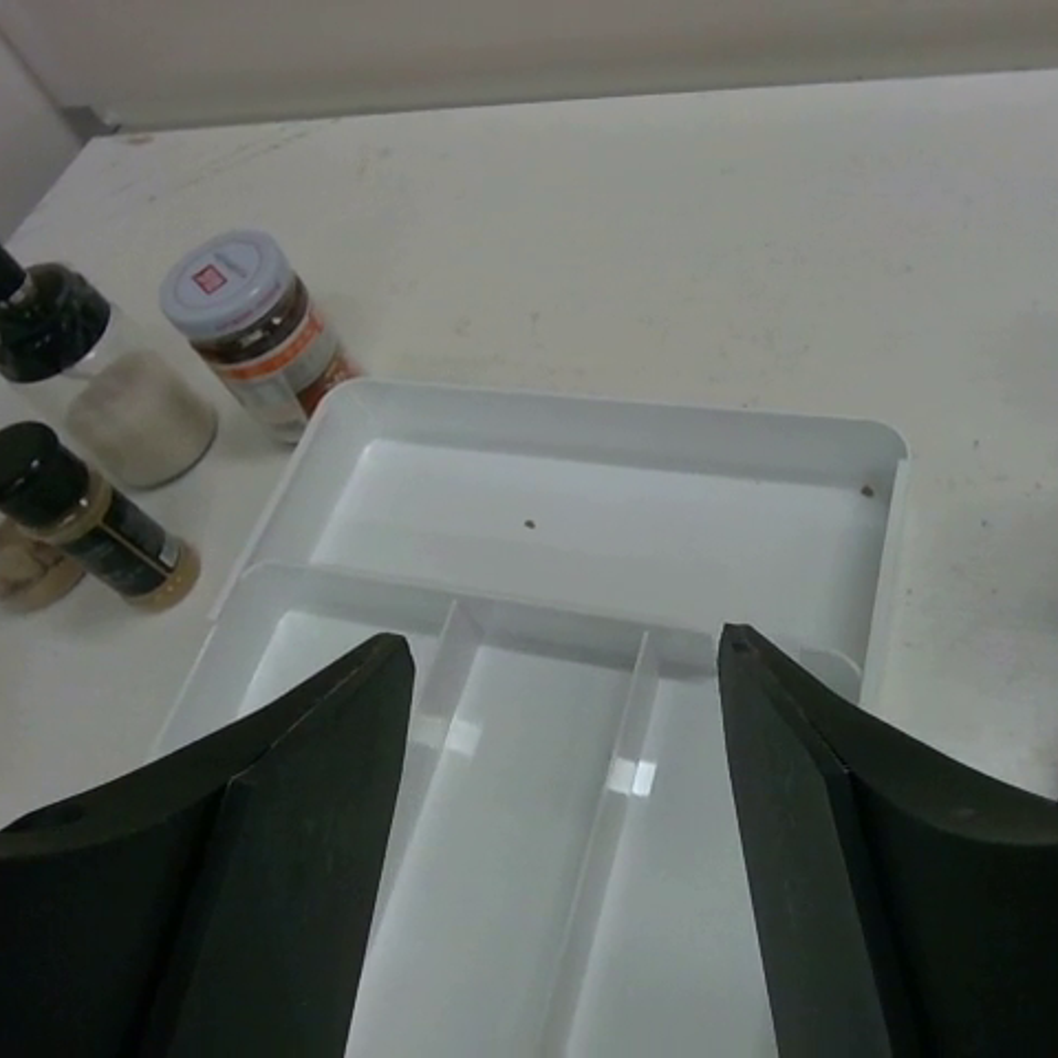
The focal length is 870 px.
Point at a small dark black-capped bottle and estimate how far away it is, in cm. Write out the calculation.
Position in the image: (23, 472)
Opposite edges: (62, 550), (107, 482)
Apparent size = √((107 - 62)² + (550 - 482)²) = 82 px
True size ≈ 3.5 cm
Distance from the camera = focal length × true size / apparent size = 870 × 3.5 / 82 = 37.1 cm
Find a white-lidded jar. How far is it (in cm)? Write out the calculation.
Position in the image: (232, 296)
Opposite edges: (197, 250), (321, 399)
Apparent size = √((321 - 197)² + (399 - 250)²) = 194 px
True size ≈ 8.9 cm
Distance from the camera = focal length × true size / apparent size = 870 × 8.9 / 194 = 39.9 cm
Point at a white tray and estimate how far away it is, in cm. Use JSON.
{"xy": [567, 898], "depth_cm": 30.9}
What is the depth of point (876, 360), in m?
0.407
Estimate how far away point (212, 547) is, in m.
0.440
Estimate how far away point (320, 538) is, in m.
0.421
